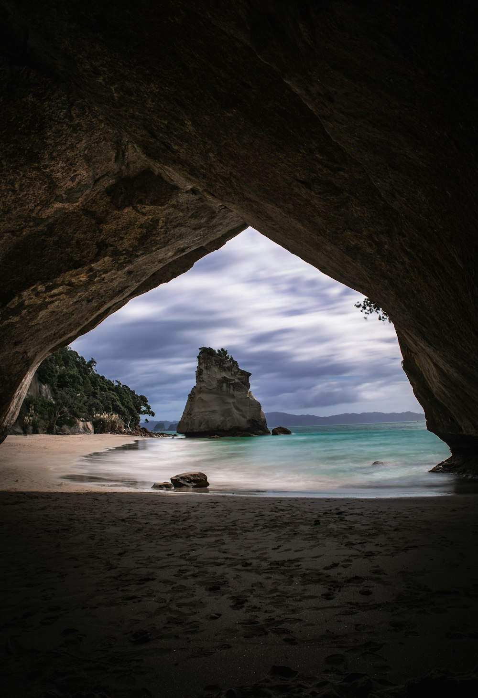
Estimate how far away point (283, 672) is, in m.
2.424
